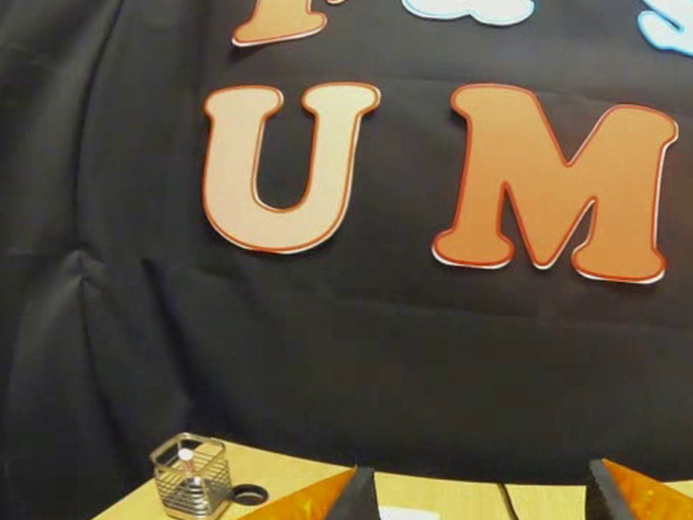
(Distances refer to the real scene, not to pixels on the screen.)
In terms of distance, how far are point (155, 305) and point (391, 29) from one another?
0.713 metres

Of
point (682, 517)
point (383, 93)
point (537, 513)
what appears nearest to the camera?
point (682, 517)

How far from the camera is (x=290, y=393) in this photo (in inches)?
31.17

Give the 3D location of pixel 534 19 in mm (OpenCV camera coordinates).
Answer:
(290, -472, 641)

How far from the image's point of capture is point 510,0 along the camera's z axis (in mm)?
655

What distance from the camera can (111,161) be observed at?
0.793m

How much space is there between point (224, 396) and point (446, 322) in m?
0.457

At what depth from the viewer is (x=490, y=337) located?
68.6cm

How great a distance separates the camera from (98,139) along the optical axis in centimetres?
78.4

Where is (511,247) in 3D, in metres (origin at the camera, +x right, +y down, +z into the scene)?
(0.246, -0.021, 0.658)

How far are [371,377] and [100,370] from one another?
0.525m

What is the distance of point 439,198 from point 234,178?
34.8 cm

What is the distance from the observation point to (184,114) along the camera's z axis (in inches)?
32.70

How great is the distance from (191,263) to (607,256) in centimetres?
70.7

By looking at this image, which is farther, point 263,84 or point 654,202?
point 263,84

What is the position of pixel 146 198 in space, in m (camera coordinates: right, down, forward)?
(-0.391, -0.129, 0.826)

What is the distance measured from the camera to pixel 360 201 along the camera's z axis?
717mm

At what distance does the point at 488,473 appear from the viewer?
688 mm

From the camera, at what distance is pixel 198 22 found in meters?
0.817

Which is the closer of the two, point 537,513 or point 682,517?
point 682,517

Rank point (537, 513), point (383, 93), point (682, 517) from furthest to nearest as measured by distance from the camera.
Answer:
point (383, 93), point (537, 513), point (682, 517)

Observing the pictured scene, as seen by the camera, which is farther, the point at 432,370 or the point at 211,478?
the point at 432,370

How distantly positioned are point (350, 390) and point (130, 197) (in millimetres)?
569
